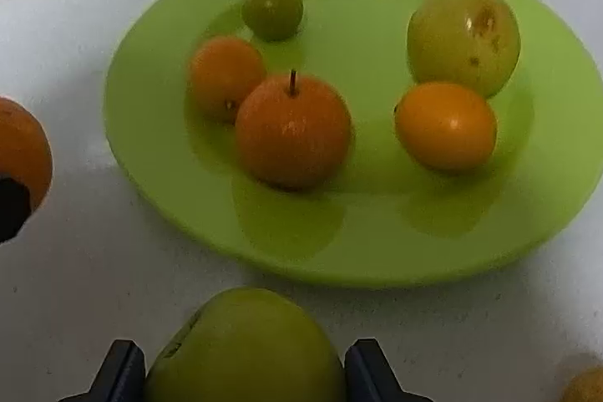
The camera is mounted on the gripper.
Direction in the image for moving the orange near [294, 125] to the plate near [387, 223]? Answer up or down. Down
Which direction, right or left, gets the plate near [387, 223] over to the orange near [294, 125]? Left
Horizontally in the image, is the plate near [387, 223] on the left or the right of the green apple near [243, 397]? Right
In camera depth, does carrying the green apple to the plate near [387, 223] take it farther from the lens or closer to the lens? Farther
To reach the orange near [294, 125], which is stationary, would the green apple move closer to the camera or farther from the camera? Farther
